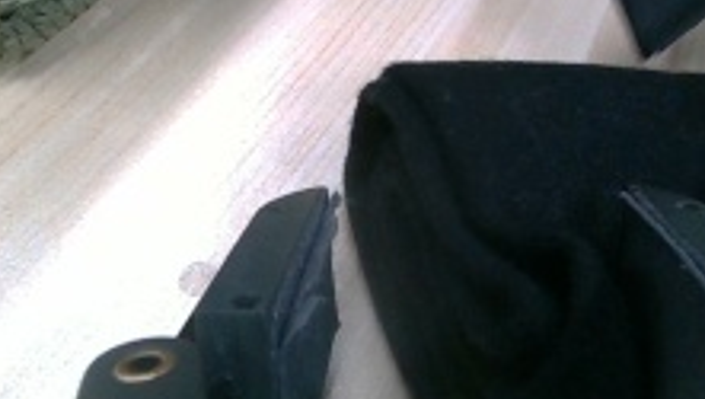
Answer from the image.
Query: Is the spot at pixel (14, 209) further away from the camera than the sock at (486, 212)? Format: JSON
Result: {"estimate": true}
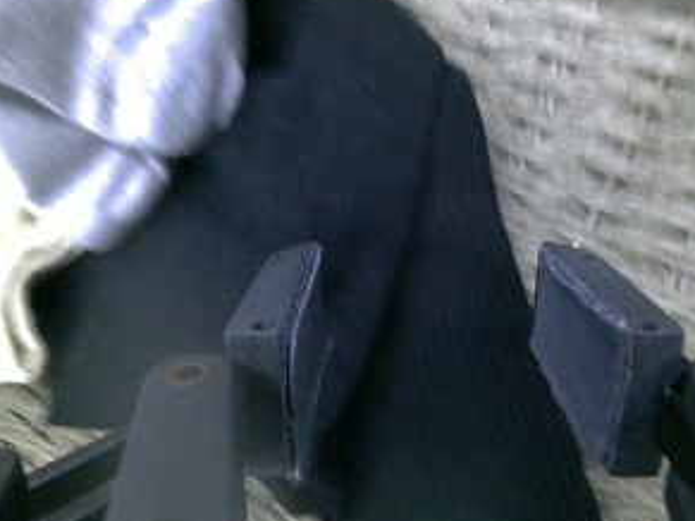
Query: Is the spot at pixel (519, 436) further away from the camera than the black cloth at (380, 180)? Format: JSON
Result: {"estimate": false}
